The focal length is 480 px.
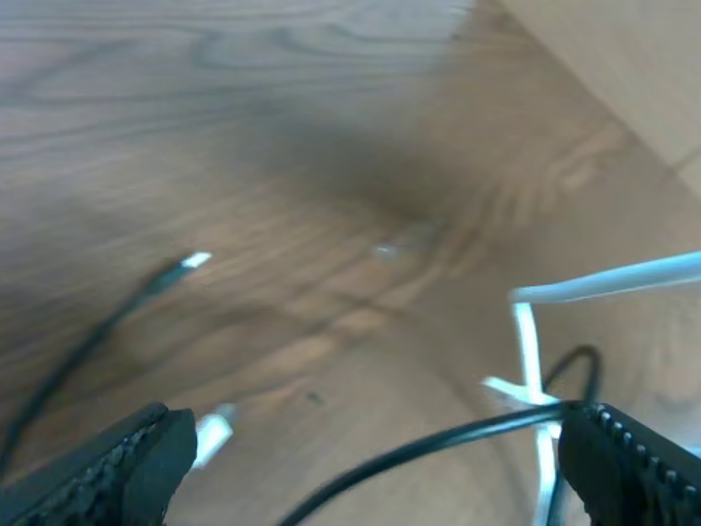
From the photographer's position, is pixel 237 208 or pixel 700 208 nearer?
pixel 237 208

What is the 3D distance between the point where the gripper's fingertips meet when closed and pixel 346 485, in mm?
176

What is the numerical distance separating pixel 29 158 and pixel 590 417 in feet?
1.036

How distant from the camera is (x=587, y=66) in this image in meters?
0.679

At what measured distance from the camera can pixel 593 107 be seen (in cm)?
66.4

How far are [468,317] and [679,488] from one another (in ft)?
0.937

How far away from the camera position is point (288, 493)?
237mm

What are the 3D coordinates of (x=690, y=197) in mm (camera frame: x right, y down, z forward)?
(476, -91, 631)

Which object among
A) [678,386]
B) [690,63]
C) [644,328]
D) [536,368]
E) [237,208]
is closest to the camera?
[237,208]

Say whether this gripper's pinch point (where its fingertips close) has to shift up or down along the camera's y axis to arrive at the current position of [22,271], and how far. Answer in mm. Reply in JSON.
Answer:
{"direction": "up", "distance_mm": 30}

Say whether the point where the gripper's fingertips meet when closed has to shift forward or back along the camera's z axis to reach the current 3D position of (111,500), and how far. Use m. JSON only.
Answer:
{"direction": "back", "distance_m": 0.017}

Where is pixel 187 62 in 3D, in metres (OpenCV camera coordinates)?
(-0.128, -0.158, 0.381)

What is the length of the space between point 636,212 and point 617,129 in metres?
0.177

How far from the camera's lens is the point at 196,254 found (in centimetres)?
29.0

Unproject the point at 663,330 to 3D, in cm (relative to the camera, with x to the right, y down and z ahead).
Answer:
(30.1, 6.5, 43.5)

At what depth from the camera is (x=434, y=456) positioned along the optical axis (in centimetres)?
27.7

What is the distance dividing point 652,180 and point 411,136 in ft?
1.273

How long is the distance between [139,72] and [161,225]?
13.8cm

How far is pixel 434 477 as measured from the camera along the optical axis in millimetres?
270

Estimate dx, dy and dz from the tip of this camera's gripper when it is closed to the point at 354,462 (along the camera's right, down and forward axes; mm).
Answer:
(-3, 75, 163)

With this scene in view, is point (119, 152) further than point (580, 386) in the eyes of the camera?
No

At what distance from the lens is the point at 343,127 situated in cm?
41.1

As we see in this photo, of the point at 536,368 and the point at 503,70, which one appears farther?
the point at 503,70

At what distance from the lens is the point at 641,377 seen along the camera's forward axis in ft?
1.268

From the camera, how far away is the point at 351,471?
25.4cm

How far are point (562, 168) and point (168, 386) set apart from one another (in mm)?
470

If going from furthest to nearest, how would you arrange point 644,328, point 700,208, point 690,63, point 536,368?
1. point 700,208
2. point 690,63
3. point 644,328
4. point 536,368
